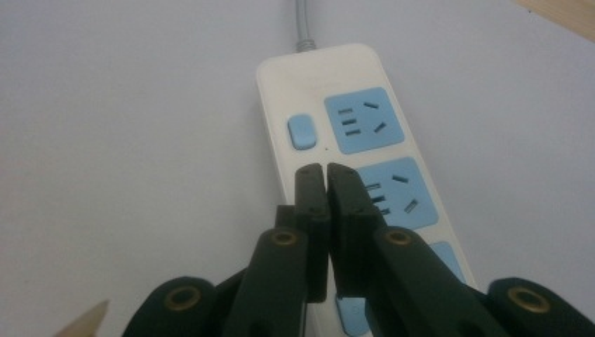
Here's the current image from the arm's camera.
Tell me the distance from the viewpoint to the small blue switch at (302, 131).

~15.0 centimeters.

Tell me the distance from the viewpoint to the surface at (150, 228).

~16.2 centimeters.

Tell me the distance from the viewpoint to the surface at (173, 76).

~19.7 centimeters.

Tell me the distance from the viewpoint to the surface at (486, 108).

~19.5 centimeters.

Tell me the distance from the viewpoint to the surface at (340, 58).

~17.0 centimeters.

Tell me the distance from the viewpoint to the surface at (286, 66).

~16.7 centimeters.

